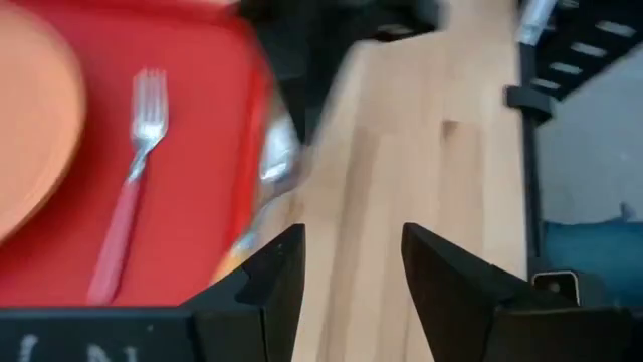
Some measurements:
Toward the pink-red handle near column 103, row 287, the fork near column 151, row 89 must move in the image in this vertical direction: down.
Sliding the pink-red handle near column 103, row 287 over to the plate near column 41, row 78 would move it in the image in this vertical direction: up.
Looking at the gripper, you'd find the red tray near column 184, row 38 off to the left in this shot.
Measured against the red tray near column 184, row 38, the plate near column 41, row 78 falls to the left in the image.
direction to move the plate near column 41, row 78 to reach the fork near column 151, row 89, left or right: right
